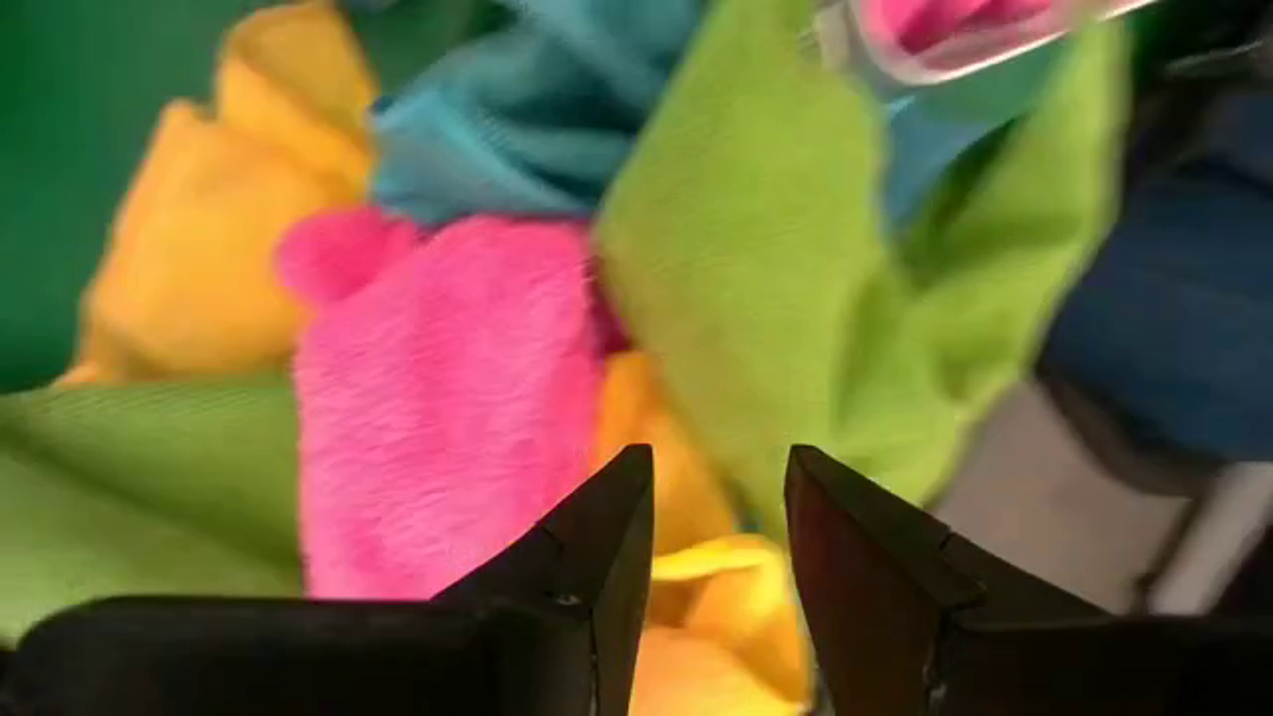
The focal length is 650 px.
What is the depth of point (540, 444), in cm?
18.2
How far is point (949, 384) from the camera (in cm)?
20.9
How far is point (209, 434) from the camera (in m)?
0.184
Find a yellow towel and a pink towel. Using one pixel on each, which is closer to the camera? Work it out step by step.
Yellow towel: at (253, 162), depth ≈ 20.2 cm
Pink towel: at (448, 360), depth ≈ 17.8 cm
Comparison: 17.8 < 20.2
Closer: pink towel
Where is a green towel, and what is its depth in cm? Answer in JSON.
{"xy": [838, 341], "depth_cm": 16.9}
